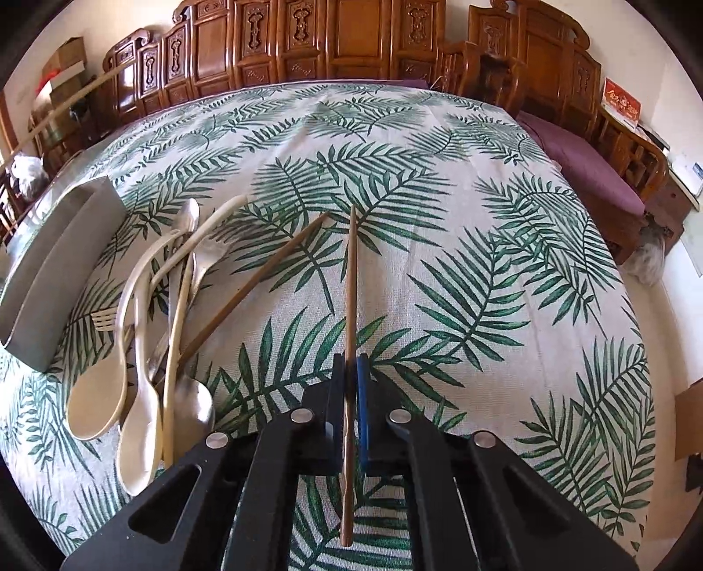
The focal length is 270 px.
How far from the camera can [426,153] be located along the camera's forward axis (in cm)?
24.8

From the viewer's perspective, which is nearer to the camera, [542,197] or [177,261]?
[177,261]

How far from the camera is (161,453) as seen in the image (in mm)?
91

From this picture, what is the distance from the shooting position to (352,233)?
0.179m

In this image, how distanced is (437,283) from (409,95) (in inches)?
17.11

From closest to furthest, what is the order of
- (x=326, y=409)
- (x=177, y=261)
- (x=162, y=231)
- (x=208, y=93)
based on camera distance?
(x=326, y=409)
(x=177, y=261)
(x=162, y=231)
(x=208, y=93)

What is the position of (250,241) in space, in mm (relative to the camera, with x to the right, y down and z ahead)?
(-71, -39, 181)

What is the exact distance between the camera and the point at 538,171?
0.256m

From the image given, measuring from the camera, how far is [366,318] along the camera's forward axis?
0.148 m

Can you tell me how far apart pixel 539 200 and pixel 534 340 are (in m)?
0.168

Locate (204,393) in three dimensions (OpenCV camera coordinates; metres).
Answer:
(-0.076, 0.051, 0.120)

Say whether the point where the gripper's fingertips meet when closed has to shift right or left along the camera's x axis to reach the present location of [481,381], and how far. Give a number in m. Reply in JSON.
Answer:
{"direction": "right", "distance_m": 0.068}

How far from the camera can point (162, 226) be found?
0.646ft

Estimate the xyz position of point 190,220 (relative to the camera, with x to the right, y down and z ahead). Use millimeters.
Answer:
(-126, -60, 181)

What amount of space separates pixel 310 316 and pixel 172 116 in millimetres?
647

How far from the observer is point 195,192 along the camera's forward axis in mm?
221

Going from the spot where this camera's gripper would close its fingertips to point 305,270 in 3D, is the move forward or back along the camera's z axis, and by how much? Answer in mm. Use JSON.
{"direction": "forward", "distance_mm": 37}

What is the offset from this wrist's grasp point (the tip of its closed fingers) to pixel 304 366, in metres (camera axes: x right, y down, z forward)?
(-0.024, -0.001, 0.004)

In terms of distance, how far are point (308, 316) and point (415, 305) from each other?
2.40 inches

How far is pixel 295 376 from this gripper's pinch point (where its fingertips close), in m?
0.029

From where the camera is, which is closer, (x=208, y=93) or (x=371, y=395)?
(x=371, y=395)

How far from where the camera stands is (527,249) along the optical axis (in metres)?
0.178

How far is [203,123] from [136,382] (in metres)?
0.438

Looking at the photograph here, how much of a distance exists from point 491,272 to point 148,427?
22.4 cm

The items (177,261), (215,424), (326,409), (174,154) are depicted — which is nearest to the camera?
(326,409)

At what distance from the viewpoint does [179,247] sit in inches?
6.92

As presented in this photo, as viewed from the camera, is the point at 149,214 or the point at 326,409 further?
the point at 149,214
